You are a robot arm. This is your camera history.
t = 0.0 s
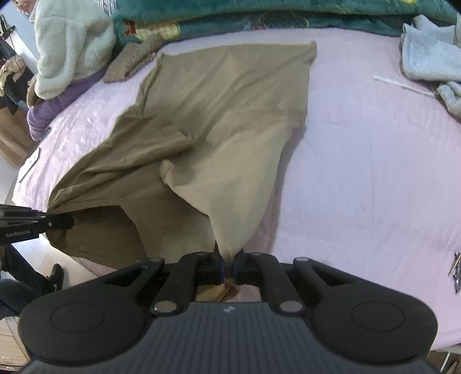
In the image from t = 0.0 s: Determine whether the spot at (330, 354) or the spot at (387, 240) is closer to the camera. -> The spot at (330, 354), by the look of it.
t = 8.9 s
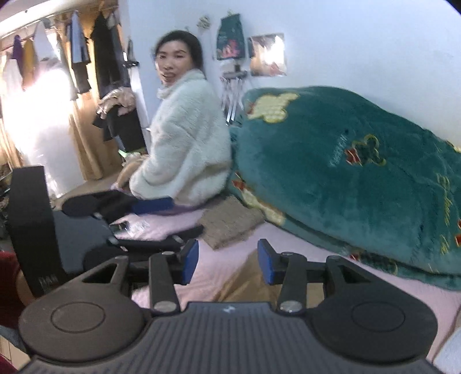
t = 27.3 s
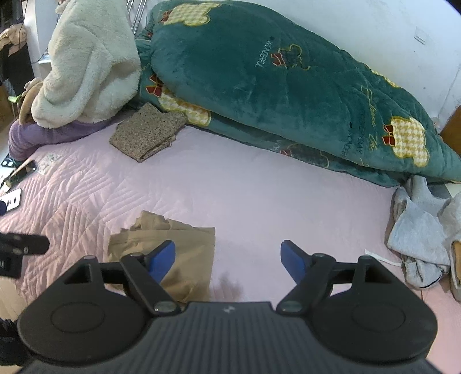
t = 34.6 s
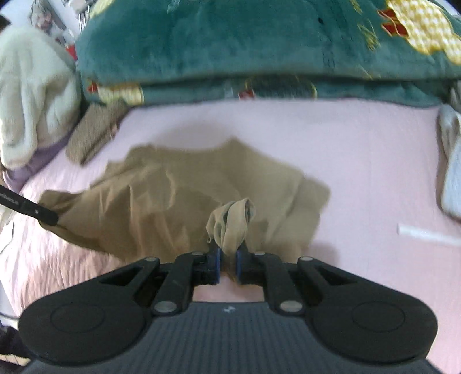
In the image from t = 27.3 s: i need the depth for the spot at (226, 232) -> The spot at (226, 232) sits about 50.4 cm away.
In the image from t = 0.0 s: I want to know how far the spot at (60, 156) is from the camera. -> About 47.3 cm.
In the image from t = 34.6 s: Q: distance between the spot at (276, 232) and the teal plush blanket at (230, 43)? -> It comes to 35.8 cm.
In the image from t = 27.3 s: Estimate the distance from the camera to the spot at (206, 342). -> About 4.2 cm from the camera.
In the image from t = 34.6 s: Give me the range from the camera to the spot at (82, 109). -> It's 60.4 cm away.
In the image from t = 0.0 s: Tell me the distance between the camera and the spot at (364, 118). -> Maybe 28.9 cm.
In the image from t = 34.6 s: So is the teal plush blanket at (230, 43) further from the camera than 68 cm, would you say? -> No.
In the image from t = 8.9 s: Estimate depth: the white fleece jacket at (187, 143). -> About 73.8 cm from the camera.
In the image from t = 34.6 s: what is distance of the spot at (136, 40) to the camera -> Somewhere near 38.0 cm.
